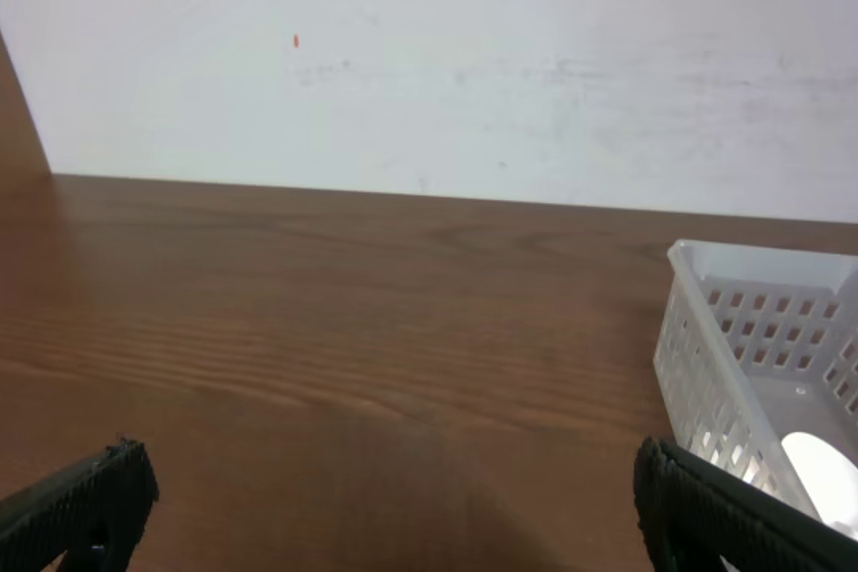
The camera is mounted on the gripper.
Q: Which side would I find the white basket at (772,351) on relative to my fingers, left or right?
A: right
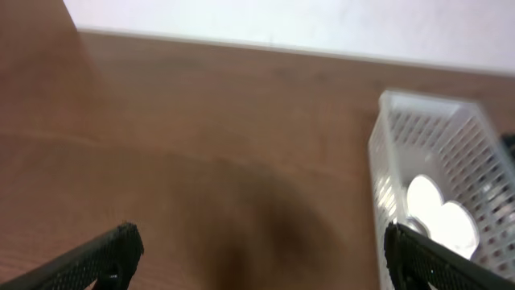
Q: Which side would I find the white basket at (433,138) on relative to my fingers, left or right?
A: right
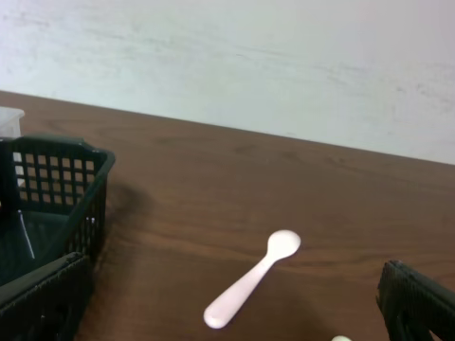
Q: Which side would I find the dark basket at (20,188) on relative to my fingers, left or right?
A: left
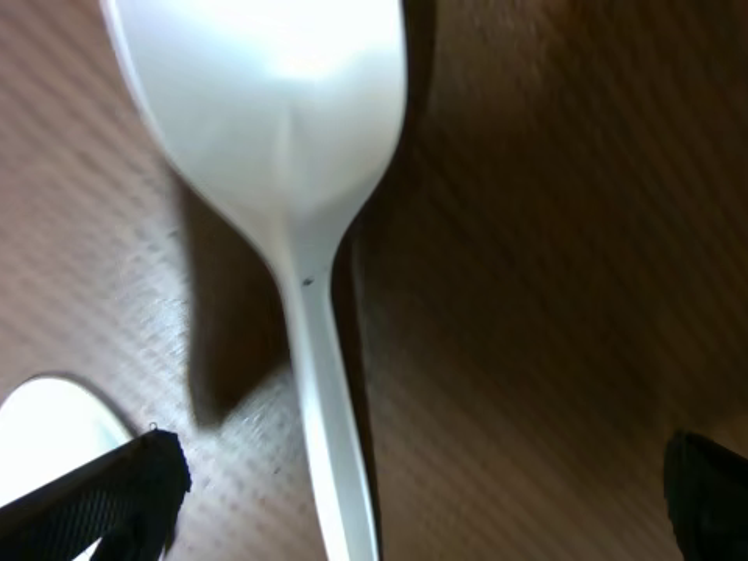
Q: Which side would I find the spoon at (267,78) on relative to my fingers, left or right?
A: left
